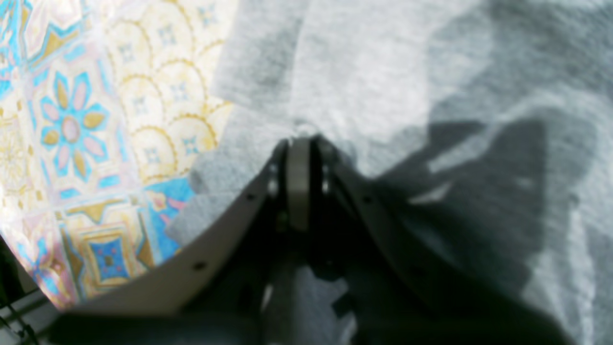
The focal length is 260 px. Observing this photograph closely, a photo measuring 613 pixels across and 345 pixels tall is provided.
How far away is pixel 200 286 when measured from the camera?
0.165 feet

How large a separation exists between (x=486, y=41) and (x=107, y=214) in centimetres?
21.9

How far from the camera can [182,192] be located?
149mm

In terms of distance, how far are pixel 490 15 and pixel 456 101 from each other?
0.031 metres

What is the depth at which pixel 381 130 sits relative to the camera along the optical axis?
0.110m

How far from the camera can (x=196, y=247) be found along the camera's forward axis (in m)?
0.062

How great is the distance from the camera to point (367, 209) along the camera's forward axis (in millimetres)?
76

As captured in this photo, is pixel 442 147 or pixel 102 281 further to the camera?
pixel 102 281

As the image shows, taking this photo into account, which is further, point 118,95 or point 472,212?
point 118,95

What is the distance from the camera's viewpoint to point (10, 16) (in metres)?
0.153

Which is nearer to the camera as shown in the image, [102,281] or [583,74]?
[583,74]

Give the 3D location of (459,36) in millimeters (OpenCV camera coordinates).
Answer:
(56, -51, 96)

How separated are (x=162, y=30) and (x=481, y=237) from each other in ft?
0.556

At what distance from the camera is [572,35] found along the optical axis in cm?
8.6

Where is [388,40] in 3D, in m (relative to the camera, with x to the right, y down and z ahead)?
(0.032, -0.053, 0.104)

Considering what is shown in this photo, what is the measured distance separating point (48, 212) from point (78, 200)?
0.035 metres

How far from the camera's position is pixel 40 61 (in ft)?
0.506

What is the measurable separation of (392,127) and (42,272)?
27.4 centimetres

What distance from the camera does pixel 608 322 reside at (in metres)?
0.096

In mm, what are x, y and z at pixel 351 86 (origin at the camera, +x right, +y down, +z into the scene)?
(19, -37, 112)
